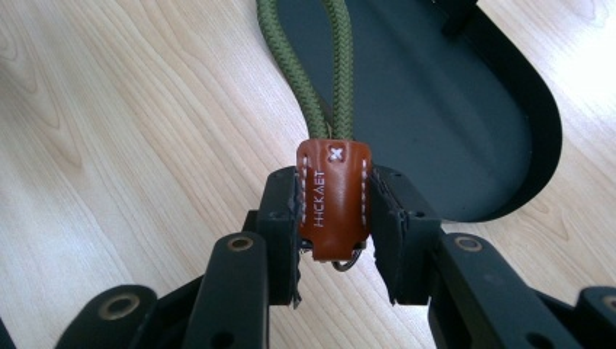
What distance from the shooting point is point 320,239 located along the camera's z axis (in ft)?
0.309

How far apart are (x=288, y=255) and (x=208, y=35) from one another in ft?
0.862

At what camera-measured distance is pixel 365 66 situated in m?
0.278

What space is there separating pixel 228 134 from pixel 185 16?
0.394 feet

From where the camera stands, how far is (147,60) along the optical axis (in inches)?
10.77

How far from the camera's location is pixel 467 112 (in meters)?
0.271

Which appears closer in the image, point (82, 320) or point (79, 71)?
point (82, 320)

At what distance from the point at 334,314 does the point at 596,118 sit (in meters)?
0.282

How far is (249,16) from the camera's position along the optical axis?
0.935 feet

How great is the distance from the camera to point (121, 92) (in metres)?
0.267

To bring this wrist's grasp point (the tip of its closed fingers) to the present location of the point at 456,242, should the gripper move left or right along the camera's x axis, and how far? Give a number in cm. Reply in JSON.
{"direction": "right", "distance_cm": 2.4}

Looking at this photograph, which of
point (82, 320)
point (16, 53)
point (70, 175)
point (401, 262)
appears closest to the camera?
point (82, 320)

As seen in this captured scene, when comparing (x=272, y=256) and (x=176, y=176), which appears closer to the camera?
(x=272, y=256)

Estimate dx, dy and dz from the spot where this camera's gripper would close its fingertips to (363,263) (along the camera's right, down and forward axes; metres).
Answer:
(0.035, 0.063, 0.131)

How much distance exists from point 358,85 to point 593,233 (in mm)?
227

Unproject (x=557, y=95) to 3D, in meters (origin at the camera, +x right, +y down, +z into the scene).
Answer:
(0.222, -0.070, 0.279)

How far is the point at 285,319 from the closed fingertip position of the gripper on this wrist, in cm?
16.0

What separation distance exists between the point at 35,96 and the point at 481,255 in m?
0.341

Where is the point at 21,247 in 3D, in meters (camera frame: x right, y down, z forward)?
(-0.218, 0.056, 0.239)

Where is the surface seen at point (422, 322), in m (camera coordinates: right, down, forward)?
(0.086, 0.111, 0.235)

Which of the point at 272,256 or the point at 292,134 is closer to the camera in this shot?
the point at 272,256

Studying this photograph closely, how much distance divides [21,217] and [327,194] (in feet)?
0.900

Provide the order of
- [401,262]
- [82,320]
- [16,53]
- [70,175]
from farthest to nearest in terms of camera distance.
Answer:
1. [16,53]
2. [70,175]
3. [401,262]
4. [82,320]

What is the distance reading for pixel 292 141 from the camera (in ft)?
0.859

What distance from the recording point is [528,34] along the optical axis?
290 millimetres

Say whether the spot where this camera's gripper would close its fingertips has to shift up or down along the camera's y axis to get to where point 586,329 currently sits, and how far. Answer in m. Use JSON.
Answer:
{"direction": "down", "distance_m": 0.021}

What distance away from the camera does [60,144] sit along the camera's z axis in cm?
25.6
